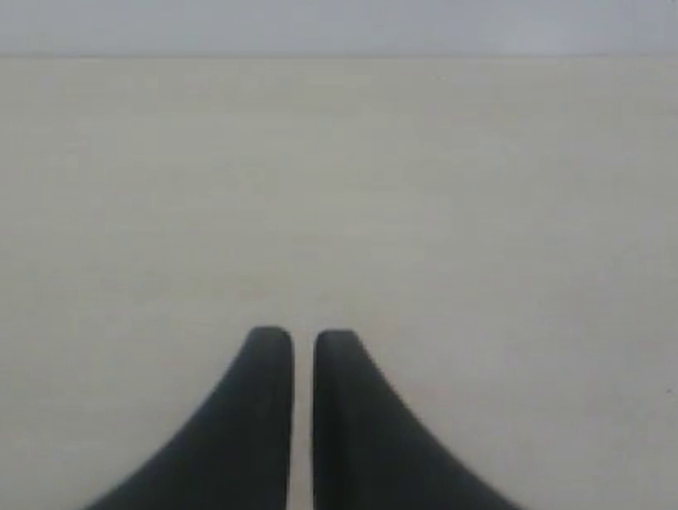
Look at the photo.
Tell me the distance from the viewpoint to point x=462, y=262. Answer: 435 mm.
Who's farther from the camera here, point x=362, y=214 or point x=330, y=407? Answer: Point x=362, y=214.
Point x=177, y=485 or point x=307, y=257, farther from camera? Answer: Point x=307, y=257.
In this photo, does point x=59, y=422 lie less than 800 mm from the point the shot was taken from? Answer: Yes.
Find out if point x=219, y=149 is farther than 420 mm from the camera Answer: Yes.
how far apart point x=362, y=214 and point x=177, y=485 Answer: 400 mm.
